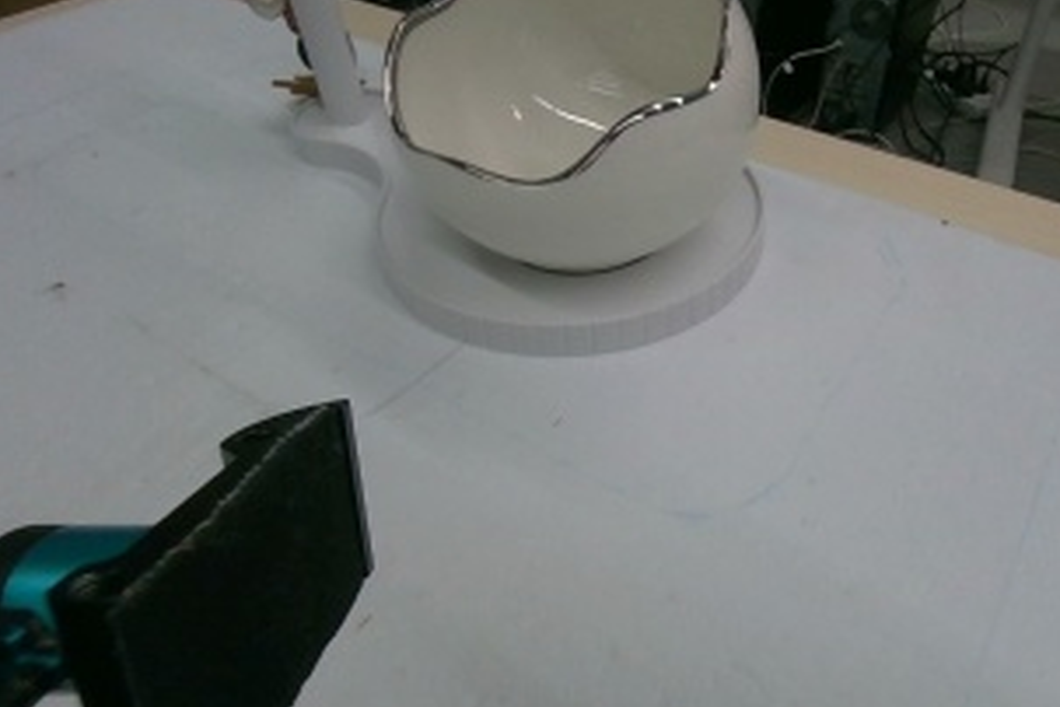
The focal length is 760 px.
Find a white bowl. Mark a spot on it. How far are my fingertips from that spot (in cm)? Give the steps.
Where the fingertips would meet: at (702, 456), depth ≈ 11.2 cm
White bowl: at (575, 82), depth ≈ 31.7 cm
Ahead = object depth − fingertip depth = 31.7 − 11.2 = 20.5 cm
Right of the fingertips ≈ -3.6 cm
Down from the fingertips ≈ -14.2 cm
Distance = √(ahead² + right² + down²) = √(20.5² + (-3.6)² + (-14.2)²) = 25.2 cm
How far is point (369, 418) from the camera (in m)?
0.258
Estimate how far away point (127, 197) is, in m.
0.356
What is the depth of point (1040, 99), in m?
1.769
